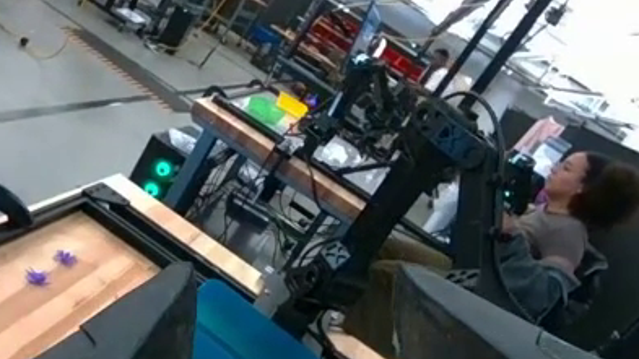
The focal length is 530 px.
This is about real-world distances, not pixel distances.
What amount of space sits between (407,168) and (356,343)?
37.9cm

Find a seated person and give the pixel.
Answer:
(558,228)

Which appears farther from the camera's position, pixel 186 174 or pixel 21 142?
pixel 21 142

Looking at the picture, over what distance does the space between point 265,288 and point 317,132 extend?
1.156 metres

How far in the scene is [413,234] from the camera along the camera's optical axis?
6.418 feet

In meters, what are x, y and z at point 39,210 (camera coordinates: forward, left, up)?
(0.684, 0.386, -0.042)

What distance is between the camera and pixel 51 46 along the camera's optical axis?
4.121 m

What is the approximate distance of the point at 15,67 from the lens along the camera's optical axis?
334.7cm

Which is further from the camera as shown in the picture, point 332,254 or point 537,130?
point 537,130

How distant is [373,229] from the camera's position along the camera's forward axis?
719 millimetres

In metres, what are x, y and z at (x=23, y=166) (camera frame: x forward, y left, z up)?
(2.398, 1.436, 0.066)

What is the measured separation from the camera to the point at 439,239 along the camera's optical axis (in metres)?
1.936

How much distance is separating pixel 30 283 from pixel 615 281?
145.28 inches

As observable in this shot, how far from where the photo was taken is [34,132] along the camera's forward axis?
2746 millimetres

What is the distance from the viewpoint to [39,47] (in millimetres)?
3930

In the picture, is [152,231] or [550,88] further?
[550,88]

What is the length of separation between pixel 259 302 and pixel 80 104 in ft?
10.349

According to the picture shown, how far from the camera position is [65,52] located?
4.156 m
